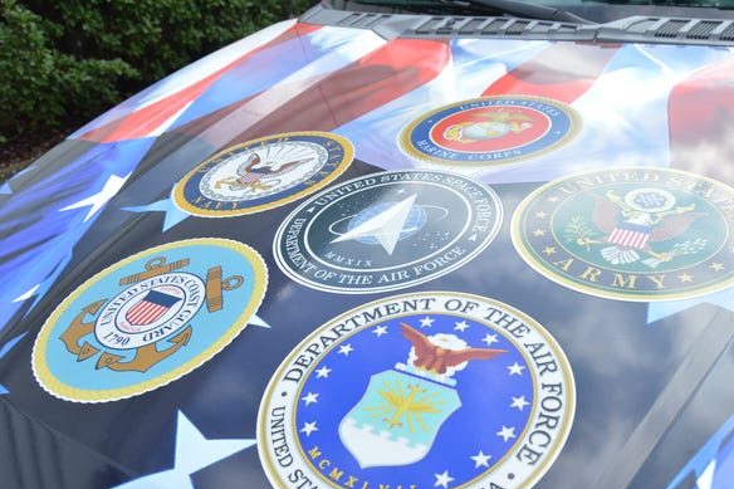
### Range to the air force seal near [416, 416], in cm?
128 cm

